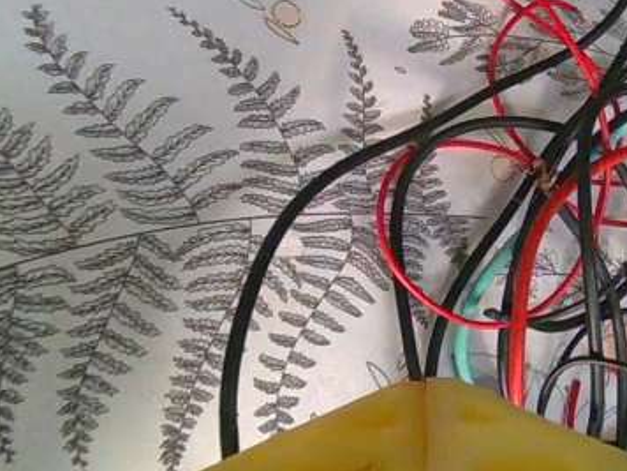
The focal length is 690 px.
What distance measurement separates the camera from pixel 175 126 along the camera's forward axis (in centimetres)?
15.7

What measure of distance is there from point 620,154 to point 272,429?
118 millimetres

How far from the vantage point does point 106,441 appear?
14.6cm

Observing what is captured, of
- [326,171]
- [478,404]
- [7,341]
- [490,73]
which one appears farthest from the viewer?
[490,73]

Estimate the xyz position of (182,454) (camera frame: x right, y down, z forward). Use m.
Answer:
(-0.026, 0.044, 0.151)

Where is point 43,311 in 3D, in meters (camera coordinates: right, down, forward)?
(-0.052, 0.014, 0.144)

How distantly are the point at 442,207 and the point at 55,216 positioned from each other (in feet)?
0.303

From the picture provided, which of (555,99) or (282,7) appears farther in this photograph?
(555,99)

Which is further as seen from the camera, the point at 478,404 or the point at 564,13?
the point at 564,13

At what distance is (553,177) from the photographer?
7.20 inches

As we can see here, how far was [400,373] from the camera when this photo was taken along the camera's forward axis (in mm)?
171

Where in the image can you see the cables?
[603,217]

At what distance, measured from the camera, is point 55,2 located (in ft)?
0.494

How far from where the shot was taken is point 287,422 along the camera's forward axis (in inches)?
6.30

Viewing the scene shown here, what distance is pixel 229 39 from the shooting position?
0.538ft

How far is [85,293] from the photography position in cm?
14.7

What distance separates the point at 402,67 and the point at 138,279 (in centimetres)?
8.6

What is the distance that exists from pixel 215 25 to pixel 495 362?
0.111 m
